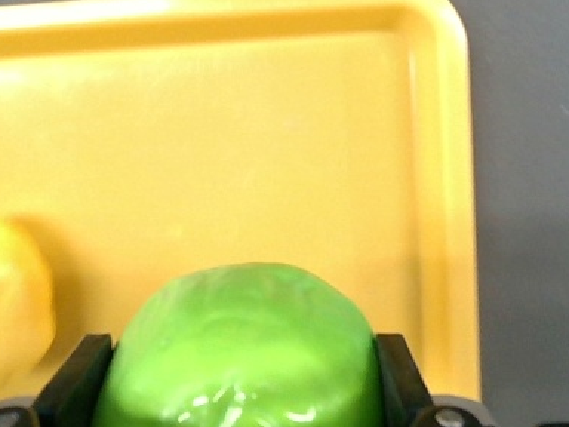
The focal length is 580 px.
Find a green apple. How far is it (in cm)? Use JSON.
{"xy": [240, 401], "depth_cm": 11.9}
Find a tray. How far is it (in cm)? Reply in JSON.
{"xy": [165, 137], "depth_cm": 32.4}
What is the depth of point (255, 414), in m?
0.12
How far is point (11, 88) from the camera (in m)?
0.32
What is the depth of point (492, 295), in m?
0.33
